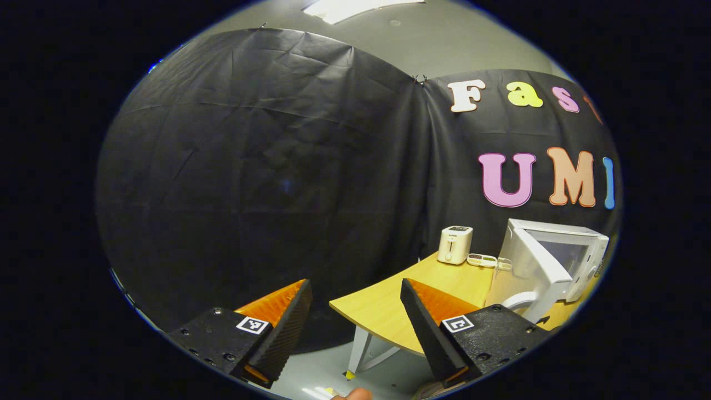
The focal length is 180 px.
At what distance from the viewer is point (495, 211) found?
66.3cm

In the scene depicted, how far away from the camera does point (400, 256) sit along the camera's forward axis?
33.03 inches

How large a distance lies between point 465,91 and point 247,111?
116.8 cm

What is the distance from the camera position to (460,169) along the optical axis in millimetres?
816

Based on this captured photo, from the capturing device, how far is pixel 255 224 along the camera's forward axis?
0.435m

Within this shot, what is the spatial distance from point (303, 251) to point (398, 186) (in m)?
0.502

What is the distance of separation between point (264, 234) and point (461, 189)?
0.919 meters

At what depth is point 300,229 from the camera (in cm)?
51.7

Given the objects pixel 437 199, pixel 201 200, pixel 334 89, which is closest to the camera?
pixel 201 200

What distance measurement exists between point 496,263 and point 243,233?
37.90 inches

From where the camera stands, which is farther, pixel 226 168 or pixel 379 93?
pixel 379 93

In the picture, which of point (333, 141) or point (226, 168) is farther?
point (333, 141)

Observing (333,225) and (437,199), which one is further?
(437,199)

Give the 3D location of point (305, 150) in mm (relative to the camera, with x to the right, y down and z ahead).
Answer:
(-152, -186, 515)

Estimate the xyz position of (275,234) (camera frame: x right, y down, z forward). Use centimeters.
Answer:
(-22.9, 10.4, 47.1)

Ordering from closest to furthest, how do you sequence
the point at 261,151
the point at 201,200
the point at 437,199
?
the point at 201,200
the point at 261,151
the point at 437,199

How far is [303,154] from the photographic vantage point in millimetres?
512

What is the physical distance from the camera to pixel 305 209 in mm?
524

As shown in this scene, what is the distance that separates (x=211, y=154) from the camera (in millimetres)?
350

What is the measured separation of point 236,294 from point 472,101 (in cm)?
149.3

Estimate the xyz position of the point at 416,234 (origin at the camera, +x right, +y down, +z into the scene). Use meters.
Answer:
(0.338, 0.196, 0.910)

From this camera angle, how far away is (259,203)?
1.452 ft

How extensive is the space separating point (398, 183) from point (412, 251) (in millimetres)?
441
